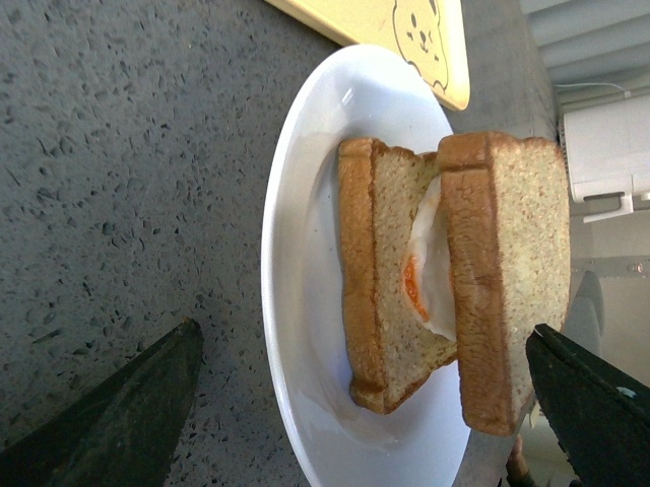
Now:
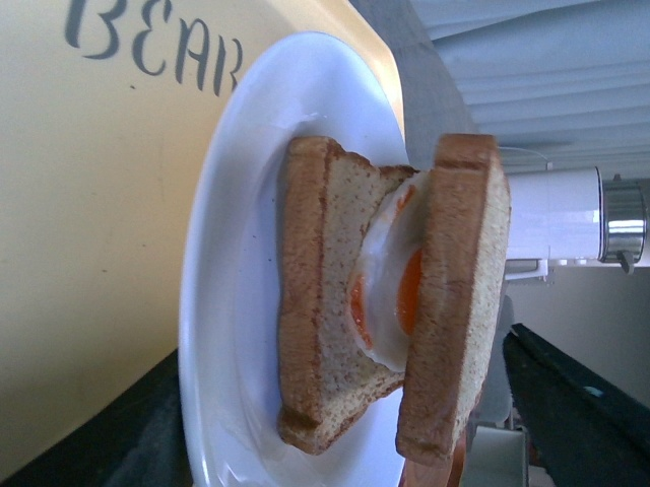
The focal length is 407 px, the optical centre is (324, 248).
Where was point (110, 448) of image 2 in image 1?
on the gripper
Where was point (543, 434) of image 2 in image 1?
on the gripper
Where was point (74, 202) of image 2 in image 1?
out of view
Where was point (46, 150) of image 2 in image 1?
out of view
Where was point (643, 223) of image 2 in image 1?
out of view
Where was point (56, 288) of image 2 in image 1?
out of view
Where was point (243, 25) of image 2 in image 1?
out of view
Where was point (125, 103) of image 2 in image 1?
out of view
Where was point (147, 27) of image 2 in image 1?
out of view
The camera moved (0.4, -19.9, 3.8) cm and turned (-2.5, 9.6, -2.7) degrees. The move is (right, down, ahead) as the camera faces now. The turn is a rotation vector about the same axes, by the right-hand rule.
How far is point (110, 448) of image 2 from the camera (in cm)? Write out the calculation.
Match in image 1: it moves with the camera, so can't triangulate
Depth by eye ≈ 6.2 cm
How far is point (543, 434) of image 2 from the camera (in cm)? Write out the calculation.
Match in image 1: it moves with the camera, so can't triangulate
Depth by eye ≈ 9.1 cm
